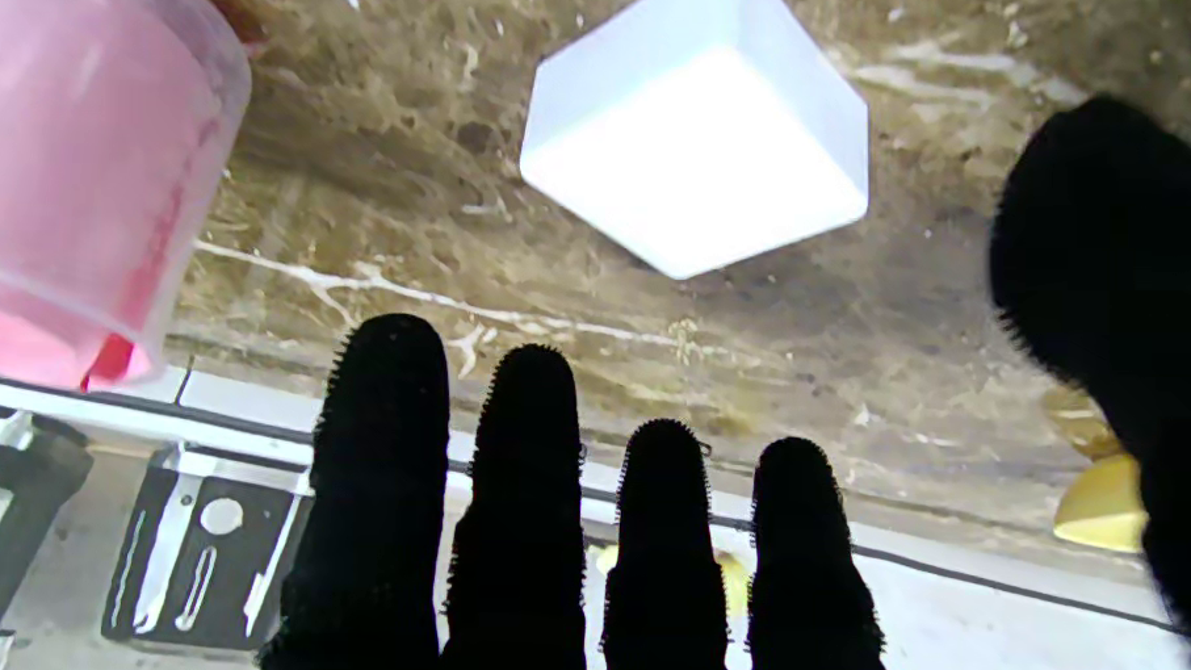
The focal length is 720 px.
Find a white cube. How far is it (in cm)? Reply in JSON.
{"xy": [695, 116], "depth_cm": 13.8}
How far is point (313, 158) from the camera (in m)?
0.208
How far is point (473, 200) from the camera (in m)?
0.219
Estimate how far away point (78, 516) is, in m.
0.366
